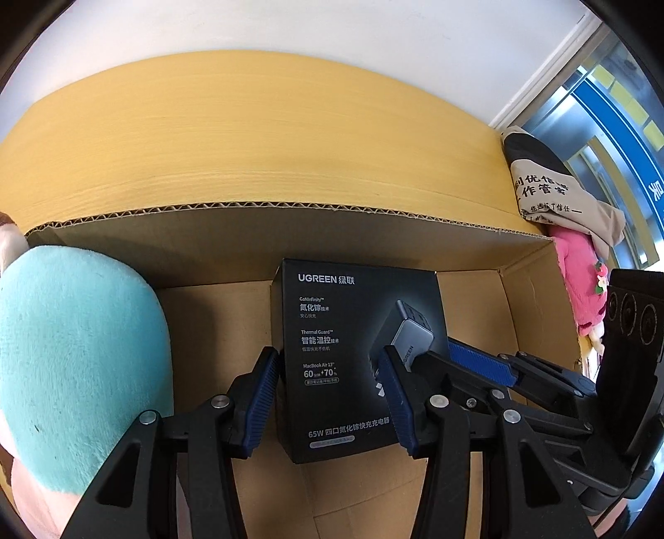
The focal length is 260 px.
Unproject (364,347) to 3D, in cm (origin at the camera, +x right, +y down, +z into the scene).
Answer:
(1.7, 3.2, 12.5)

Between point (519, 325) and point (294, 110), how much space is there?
0.36 metres

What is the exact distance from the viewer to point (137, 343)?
71 millimetres

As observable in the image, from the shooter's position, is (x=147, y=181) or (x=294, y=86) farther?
(x=294, y=86)

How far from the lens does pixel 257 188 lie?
0.630 feet

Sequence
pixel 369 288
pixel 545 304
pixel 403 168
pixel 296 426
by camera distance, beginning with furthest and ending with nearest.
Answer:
1. pixel 403 168
2. pixel 545 304
3. pixel 369 288
4. pixel 296 426

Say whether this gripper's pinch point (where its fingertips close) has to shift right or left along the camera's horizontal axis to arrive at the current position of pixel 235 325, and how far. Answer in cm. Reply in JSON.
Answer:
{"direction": "left", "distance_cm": 5.8}

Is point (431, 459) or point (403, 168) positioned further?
point (403, 168)

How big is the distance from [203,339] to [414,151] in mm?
323

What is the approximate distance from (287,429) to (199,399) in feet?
0.19

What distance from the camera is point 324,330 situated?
0.394ft

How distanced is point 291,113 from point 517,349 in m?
0.38

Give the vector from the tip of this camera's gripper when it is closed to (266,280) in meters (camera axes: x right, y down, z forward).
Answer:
(-0.042, -0.037, 0.032)

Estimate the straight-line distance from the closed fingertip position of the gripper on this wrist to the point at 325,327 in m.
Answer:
0.02

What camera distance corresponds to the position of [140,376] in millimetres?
68

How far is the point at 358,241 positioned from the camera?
136 millimetres

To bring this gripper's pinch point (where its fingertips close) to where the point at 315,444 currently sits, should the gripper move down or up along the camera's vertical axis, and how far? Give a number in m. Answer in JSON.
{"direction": "down", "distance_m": 0.042}

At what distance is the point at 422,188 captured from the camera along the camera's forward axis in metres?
0.27

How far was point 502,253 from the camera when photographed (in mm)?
200

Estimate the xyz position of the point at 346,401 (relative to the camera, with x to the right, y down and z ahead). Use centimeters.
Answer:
(0.8, 5.7, 11.5)

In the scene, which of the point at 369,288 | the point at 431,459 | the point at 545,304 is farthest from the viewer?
the point at 545,304

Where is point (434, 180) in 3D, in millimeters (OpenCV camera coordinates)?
(130, -130, 284)

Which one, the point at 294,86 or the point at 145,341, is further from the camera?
the point at 294,86

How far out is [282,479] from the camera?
0.12m

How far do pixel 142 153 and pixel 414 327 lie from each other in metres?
0.27

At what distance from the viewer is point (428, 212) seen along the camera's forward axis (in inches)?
9.91

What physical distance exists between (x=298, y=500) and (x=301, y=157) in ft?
0.91
